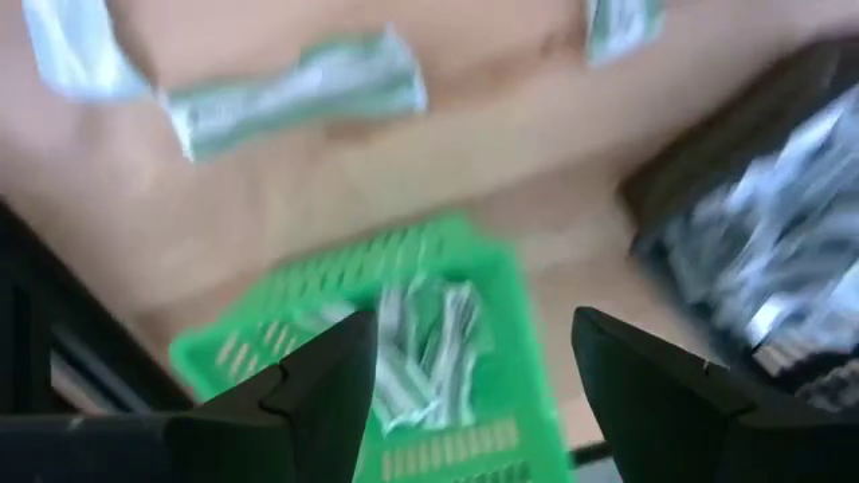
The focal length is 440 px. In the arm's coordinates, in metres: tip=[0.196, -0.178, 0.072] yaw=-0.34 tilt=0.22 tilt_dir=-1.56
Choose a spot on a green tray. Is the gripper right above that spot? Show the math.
Green tray: pixel (505, 450)
Going straight down, the gripper lands at: (454, 237)
Gap right in the picture: about 0.029 m
Gap up in the picture: about -0.127 m
Picture right, in the arm's axes = (cos(yaw), sin(yaw)) = (cos(-0.34), sin(-0.34)) = (0.943, -0.333)
Picture up, in the arm's axes = (-sin(yaw), cos(yaw)) = (0.333, 0.943)
Move = gap right * picture right + gap up * picture up = 0.029 * (0.943, -0.333) + (-0.127) * (0.333, 0.943) = (-0.015, -0.129) m
Goal = tip + move = (0.196, -0.178) + (-0.015, -0.129) = (0.181, -0.307) m
Length of the move = sqrt((-0.015)^2 + (-0.129)^2) = 0.130 m
Lined up (within 0.02 m)? 0.130 >= 0.02, so no
